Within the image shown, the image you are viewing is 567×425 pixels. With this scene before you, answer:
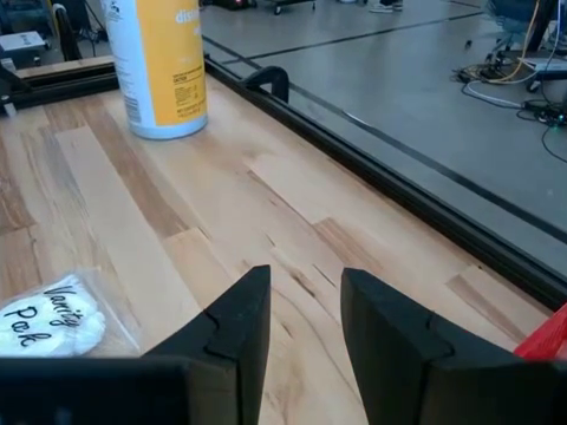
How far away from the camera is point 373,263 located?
33.4 cm

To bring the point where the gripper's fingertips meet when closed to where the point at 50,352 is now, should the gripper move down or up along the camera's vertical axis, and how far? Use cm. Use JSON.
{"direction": "down", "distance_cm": 7.0}

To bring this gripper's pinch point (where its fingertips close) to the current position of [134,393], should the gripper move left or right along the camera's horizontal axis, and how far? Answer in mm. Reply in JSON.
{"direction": "left", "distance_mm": 20}

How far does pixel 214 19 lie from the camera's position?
4529mm

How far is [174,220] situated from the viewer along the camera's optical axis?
369 mm

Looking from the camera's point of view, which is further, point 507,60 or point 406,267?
point 507,60

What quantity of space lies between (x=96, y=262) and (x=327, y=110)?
2513mm

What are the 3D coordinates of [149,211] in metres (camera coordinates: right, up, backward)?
(-0.133, 0.001, -0.377)

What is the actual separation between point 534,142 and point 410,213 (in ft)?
8.17

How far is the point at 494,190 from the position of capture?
197.8 cm

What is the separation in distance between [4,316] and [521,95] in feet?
11.33

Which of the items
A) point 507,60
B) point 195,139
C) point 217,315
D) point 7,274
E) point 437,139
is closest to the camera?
point 217,315

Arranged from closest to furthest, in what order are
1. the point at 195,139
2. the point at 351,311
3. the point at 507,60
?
the point at 351,311 → the point at 195,139 → the point at 507,60

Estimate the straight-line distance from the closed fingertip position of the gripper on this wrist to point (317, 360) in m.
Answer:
0.17

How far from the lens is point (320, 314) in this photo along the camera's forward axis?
0.29m

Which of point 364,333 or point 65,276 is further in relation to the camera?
point 65,276

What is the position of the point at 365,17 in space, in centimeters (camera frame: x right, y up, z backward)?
(98.2, 234.8, -465.3)

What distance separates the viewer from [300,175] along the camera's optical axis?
437 millimetres

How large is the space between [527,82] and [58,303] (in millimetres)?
3607

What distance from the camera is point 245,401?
0.218 ft

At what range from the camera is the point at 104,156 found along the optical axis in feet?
1.49

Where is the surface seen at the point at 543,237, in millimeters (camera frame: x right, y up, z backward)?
(1135, -111, -1711)

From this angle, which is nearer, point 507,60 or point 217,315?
point 217,315

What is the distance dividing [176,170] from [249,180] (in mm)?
87

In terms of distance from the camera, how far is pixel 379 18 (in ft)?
15.27

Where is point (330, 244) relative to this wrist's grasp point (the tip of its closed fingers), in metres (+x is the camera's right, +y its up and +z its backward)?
(0.036, -0.010, -0.241)

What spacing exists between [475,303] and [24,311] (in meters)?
0.33
